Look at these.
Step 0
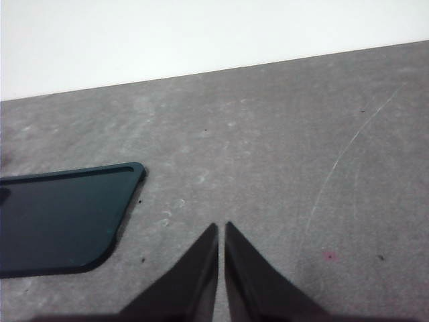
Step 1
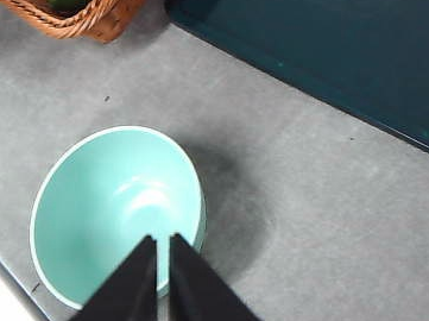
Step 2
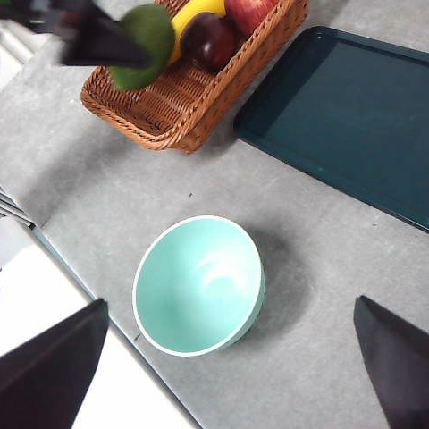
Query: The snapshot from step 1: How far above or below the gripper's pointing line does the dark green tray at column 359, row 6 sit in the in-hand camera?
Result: up 10 millimeters
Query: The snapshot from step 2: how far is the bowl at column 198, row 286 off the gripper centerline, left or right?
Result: left 32 millimeters
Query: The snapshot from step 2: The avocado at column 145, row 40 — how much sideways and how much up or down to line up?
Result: left 90 millimeters, up 87 millimeters
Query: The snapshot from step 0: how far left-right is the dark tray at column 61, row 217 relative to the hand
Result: left 175 millimeters
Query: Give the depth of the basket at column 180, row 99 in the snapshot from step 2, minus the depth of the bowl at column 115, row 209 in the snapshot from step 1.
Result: 124 millimeters
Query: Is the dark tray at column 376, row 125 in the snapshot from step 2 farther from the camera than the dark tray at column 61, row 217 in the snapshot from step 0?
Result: yep
